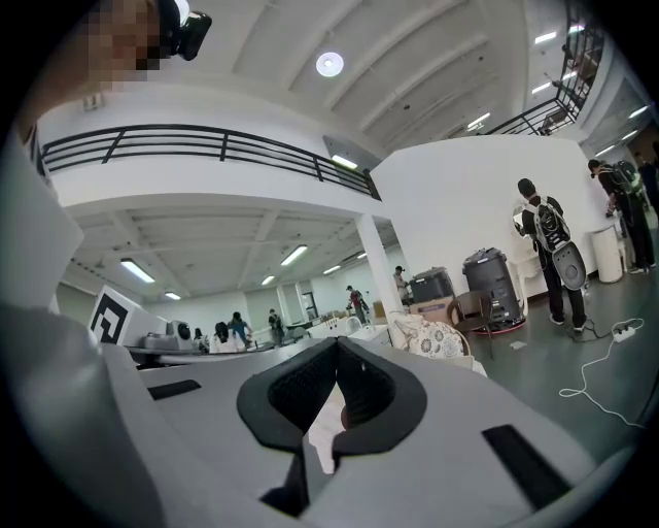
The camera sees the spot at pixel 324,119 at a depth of 323.3 centimeters.
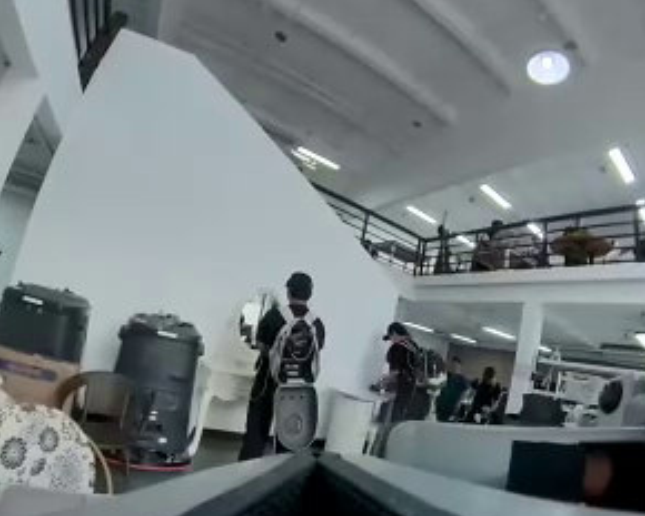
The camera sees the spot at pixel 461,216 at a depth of 907.9 centimeters.
